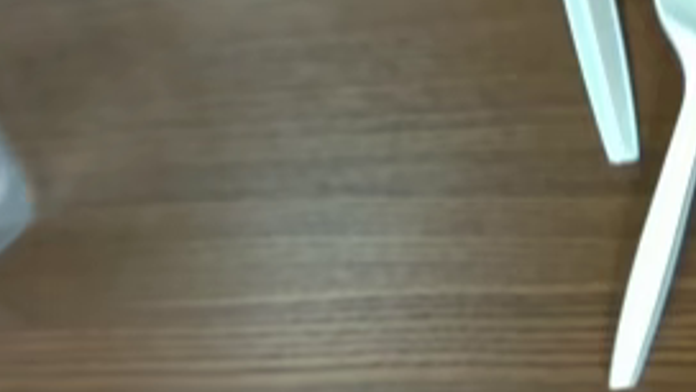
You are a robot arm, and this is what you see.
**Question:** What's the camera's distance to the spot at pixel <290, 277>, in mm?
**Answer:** 259 mm

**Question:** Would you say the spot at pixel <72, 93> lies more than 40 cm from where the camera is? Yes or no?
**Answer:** no

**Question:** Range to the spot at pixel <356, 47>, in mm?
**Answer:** 210 mm

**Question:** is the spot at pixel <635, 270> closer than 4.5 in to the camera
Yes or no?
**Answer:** no

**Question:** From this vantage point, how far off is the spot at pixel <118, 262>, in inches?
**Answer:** 11.1 in

